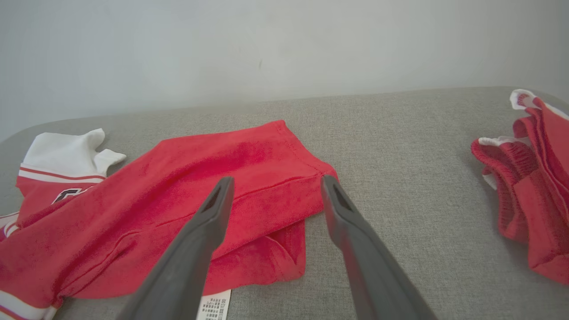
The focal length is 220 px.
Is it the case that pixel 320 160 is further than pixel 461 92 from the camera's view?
No

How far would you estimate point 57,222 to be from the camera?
19.0 centimetres

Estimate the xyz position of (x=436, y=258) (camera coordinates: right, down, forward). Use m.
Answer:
(0.117, 0.062, 0.163)

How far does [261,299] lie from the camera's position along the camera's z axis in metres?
0.16

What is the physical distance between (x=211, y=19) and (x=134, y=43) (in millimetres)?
177

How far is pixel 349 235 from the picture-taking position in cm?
7.6

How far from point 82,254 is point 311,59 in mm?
448

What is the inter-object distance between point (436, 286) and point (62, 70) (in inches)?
30.55

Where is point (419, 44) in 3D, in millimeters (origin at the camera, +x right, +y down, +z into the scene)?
(247, -242, 384)

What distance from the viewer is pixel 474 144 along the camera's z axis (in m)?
0.20

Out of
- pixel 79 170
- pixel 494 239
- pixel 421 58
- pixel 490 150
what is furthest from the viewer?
pixel 421 58

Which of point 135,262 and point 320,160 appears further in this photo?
point 320,160

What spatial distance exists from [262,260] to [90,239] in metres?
0.15

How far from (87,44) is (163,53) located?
16.6 cm

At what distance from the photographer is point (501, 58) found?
1.261ft

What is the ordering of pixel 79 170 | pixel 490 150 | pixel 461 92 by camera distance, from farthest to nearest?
pixel 461 92
pixel 79 170
pixel 490 150

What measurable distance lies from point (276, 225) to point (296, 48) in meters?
0.37

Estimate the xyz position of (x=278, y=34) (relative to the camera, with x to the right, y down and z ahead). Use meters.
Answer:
(-0.011, -0.264, 0.398)

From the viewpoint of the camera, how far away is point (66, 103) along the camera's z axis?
54.5cm

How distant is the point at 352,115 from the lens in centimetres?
28.9

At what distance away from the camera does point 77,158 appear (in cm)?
27.0

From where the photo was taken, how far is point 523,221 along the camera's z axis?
149 mm

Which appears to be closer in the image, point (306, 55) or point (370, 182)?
point (370, 182)
